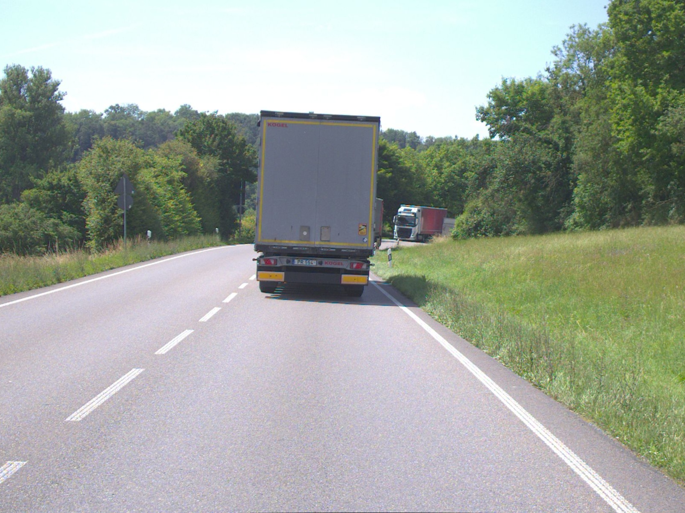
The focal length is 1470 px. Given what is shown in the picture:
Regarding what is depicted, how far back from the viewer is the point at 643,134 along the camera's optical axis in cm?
7599

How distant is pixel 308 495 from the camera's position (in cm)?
815

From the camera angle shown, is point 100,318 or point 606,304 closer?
point 100,318

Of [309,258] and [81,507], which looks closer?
[81,507]

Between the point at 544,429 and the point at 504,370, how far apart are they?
15.3 ft

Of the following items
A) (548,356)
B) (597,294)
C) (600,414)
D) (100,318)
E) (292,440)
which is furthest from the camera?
(597,294)

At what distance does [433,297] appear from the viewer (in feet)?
101

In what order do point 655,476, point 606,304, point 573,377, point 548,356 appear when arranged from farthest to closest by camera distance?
point 606,304, point 548,356, point 573,377, point 655,476

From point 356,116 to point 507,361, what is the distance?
46.4 ft

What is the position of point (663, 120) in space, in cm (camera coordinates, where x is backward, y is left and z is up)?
(-7587, -1667, 703)

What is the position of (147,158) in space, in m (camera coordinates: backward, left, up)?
(-69.27, 9.22, 4.61)

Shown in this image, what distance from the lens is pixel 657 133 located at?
7511cm

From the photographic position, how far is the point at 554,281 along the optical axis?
35.0 meters

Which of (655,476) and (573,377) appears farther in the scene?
(573,377)

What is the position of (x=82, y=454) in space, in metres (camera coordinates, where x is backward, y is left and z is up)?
(-9.51, 1.68, -1.27)

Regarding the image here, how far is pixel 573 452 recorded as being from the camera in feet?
32.7

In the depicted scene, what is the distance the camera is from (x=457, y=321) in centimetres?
2424

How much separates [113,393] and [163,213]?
5676 centimetres

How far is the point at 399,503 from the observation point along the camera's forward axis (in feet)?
26.3

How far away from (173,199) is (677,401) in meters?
64.0

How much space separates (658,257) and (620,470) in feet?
86.0

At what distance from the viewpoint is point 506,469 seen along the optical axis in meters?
9.23

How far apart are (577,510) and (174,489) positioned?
2285 mm
